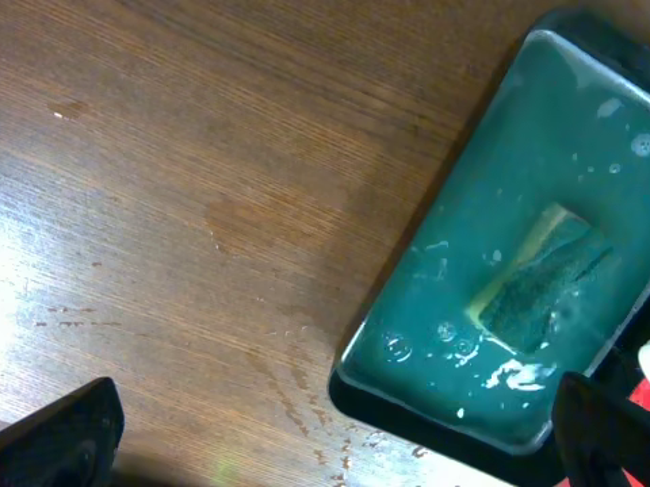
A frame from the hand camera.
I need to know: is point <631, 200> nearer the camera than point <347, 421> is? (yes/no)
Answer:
Yes
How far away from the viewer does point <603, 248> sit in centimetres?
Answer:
Around 28.8 centimeters
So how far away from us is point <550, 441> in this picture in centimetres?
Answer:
Around 32.5 centimeters
